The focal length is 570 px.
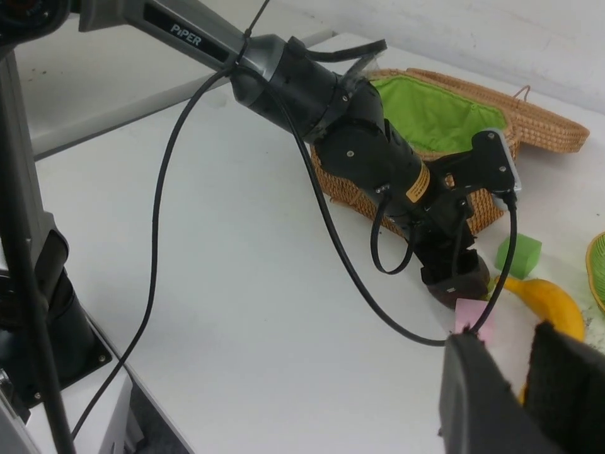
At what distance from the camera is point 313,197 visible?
82.5 centimetres

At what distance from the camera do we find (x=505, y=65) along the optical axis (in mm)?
1056

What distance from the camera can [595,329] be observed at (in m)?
0.605

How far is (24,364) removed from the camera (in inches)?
21.65

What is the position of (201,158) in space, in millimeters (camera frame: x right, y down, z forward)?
(-166, -113, 941)

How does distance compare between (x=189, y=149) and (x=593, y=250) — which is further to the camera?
(x=189, y=149)

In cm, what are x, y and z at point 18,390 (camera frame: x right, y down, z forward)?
(-28.6, 16.5, 56.5)

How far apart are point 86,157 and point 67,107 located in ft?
0.899

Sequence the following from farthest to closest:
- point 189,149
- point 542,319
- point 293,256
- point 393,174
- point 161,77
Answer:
point 161,77 > point 189,149 > point 293,256 > point 542,319 > point 393,174

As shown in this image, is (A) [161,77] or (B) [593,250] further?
(A) [161,77]

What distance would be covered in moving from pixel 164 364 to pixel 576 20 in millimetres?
807

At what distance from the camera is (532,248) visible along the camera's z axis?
65.6 cm

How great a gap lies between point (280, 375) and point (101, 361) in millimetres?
200

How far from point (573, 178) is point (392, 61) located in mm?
492

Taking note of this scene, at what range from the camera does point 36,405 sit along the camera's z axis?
1.897 feet

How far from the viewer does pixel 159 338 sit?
63.8 cm

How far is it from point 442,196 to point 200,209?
0.407 m

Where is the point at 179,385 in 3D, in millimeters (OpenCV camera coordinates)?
(-127, 164, 585)

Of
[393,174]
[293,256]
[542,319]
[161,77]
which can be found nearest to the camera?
[393,174]

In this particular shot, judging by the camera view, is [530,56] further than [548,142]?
Yes

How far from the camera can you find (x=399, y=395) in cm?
55.6

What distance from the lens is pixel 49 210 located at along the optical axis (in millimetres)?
864

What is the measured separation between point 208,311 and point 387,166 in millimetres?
297
